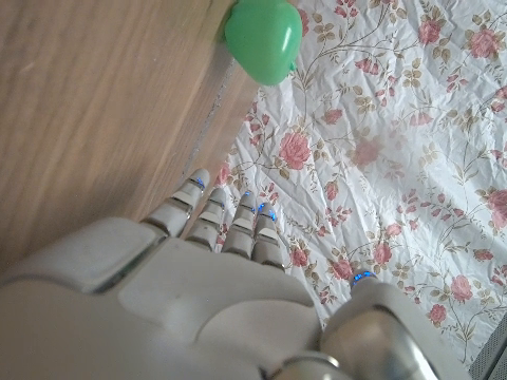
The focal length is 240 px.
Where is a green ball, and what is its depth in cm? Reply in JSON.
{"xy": [264, 39], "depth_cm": 21.3}
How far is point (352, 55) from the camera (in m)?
0.540
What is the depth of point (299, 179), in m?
0.576
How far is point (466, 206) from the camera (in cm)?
58.2
